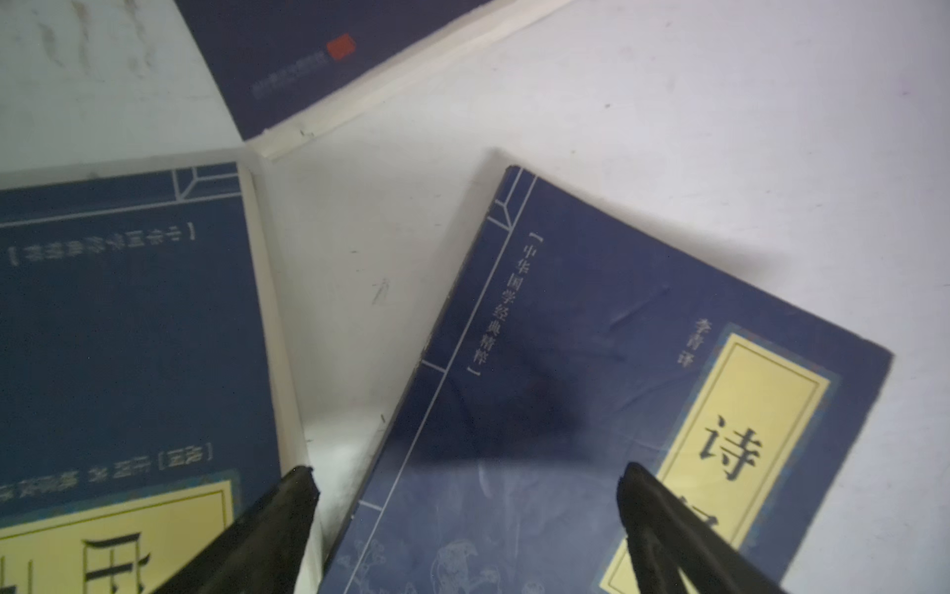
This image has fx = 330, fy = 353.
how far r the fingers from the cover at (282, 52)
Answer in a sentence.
The cover at (282, 52) is 126 millimeters away.

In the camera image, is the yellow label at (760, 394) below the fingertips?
No.

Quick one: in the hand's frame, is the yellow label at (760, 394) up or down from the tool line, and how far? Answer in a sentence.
Move 12 millimeters up.

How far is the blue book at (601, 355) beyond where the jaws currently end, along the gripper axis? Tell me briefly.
30 millimeters more.

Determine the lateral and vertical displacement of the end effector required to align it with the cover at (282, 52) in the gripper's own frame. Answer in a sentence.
Move 54 millimeters left and 102 millimeters up.

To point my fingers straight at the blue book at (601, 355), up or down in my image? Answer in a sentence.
Nudge it up.

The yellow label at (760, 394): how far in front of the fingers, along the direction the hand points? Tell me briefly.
Roughly 19 millimeters ahead of the tips.

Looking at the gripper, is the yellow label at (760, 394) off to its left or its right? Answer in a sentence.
It's right for the yellow label at (760, 394).

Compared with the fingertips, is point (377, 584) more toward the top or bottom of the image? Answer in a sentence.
Point (377, 584) is closer to the bottom edge than the fingertips.

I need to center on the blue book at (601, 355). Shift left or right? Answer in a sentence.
That's right.

